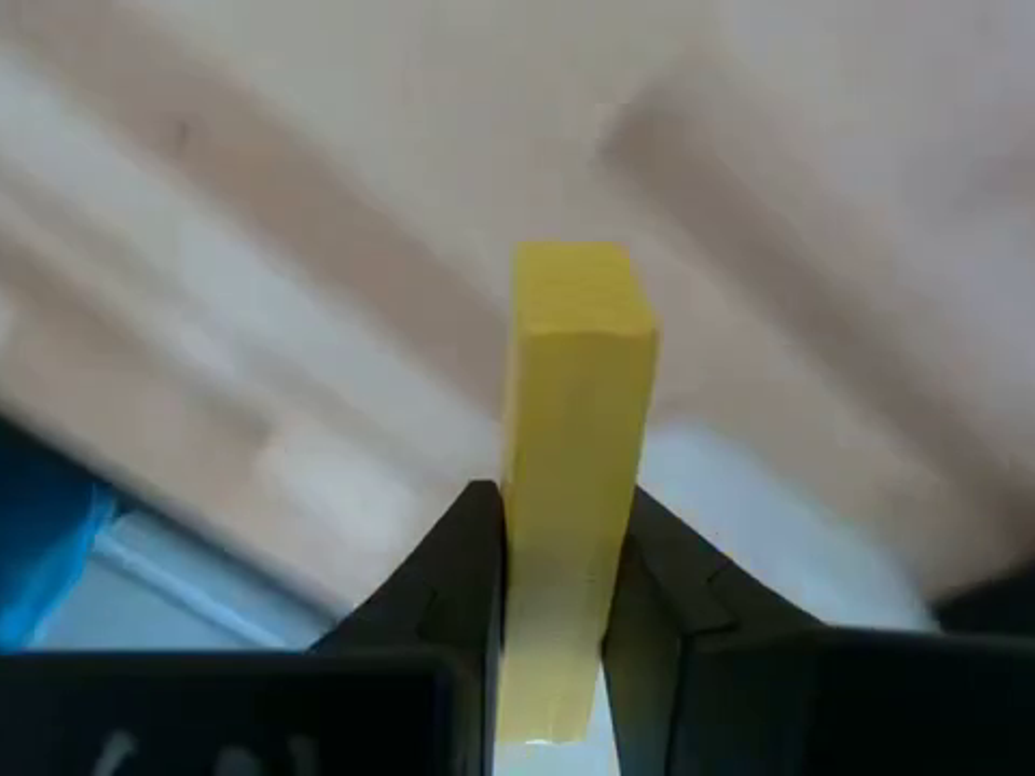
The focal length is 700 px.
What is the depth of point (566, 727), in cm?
9.9
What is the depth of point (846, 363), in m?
0.215
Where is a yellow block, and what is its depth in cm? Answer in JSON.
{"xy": [583, 348], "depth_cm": 7.3}
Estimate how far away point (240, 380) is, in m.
0.253
